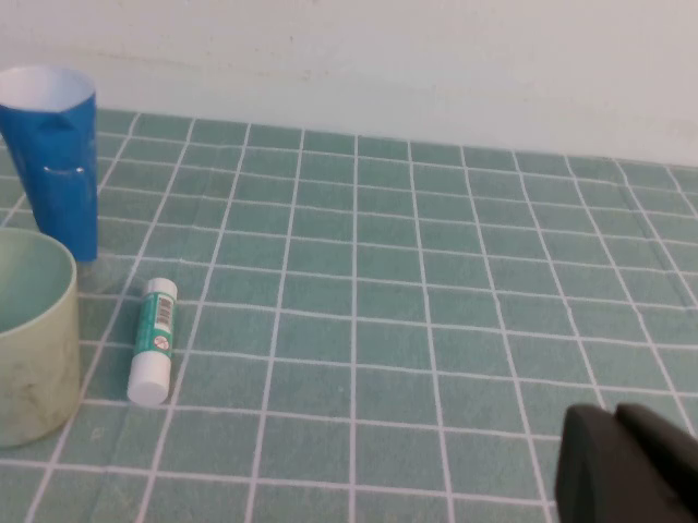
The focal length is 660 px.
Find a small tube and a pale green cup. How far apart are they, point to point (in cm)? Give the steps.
Small tube: at (151, 364), depth ≈ 33.7 cm
Pale green cup: at (39, 353), depth ≈ 27.2 cm
Offset across the image ≈ 3.0 cm
Depth offset = 33.7 − 27.2 = 6.5 cm
Straight-line distance = √(offset across the image² + depth offset²) = √(3.0² + 6.5²) = 7.2 cm
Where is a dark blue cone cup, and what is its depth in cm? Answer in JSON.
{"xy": [47, 100], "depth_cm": 35.0}
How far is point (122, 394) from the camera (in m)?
0.34
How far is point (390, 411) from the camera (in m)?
0.36
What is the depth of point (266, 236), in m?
0.46
